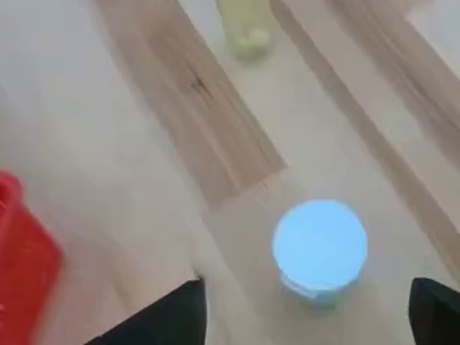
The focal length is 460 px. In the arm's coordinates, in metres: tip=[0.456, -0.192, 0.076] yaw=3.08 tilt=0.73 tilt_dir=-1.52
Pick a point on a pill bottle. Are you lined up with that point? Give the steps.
Pill bottle: at (320, 249)
Spot straight below the gripper: (316, 340)
Gap right in the image ≈ 0.003 m
Gap up in the image ≈ 0.017 m
Image right, in the arm's axes = (cos(yaw), sin(yaw)) = (cos(3.08), sin(3.08)) = (-0.998, 0.062)
Image up, in the arm's axes = (-sin(yaw), cos(yaw)) = (-0.062, -0.998)
Move = gap right × image right + gap up × image up = 0.003 × (-0.998, 0.062) + 0.017 × (-0.062, -0.998) = (-0.004, -0.017) m
Goal = tip + move = (0.456, -0.192) + (-0.004, -0.017) = (0.452, -0.209) m
Length of the move = √((-0.004)² + (-0.017)²) = 0.017 m
Lined up (within 0.02 m)? 0.017 < 0.02, so yes
